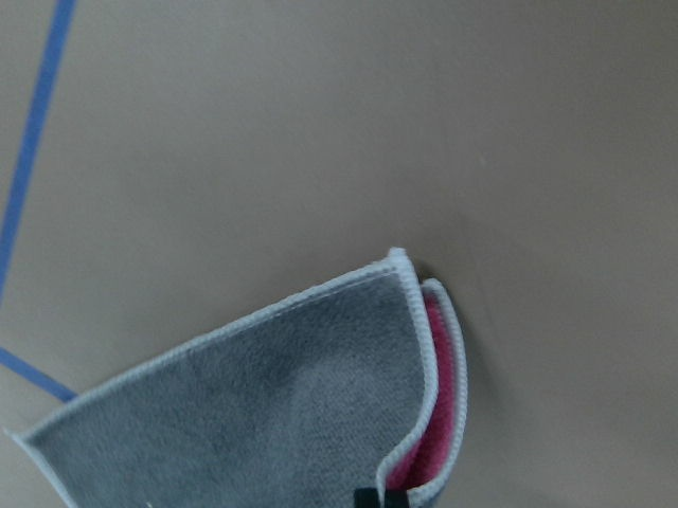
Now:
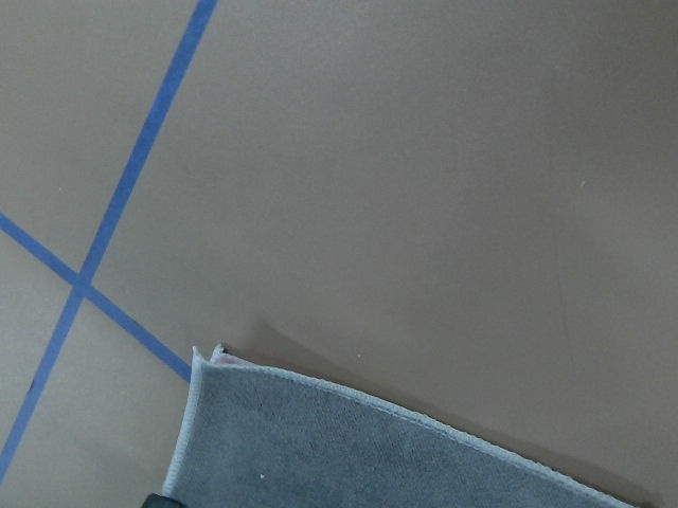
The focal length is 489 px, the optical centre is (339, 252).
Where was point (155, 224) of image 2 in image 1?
[46, 268]
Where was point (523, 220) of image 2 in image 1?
[427, 207]
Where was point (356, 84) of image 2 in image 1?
[227, 83]
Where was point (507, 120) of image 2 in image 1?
[392, 99]
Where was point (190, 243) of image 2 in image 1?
[86, 283]
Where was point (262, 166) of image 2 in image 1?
[145, 188]
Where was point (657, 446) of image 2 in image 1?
[608, 429]
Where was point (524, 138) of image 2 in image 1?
[413, 117]
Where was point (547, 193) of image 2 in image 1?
[446, 173]
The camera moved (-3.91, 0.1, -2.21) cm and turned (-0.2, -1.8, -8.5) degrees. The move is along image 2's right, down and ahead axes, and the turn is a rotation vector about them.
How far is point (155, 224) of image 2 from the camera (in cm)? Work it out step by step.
In image 1: (46, 268)
Lens distortion: small
With the camera's turn undone = (46, 268) rotated by (0.2, 1.8, 8.5) degrees = (67, 224)
Disparity in x = 67 - 155 = -88 px
Pixels from centre = 67 - 339 = -272 px
Depth = (focal length · move right - pixels from centre · move ahead) / disparity = (489 · (-3.91) - (-272) · (-2.21)) / (-88) = (-1911.99 - 601.12) / (-88) = -2513.11 / (-88) = 28.6 cm
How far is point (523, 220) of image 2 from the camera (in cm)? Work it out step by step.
In image 1: (427, 207)
Lens distortion: small
With the camera's turn undone = (427, 207) rotated by (0.2, 1.8, 8.5) degrees = (449, 220)
Disparity in x = 449 - 523 = -74 px
Pixels from centre = 449 - 339 = 110 px
Depth = (focal length · move right - pixels from centre · move ahead) / disparity = (489 · (-3.91) - 110 · (-2.21)) / (-74) = (-1911.99 - (-243.1)) / (-74) = -1668.89 / (-74) = 22.6 cm
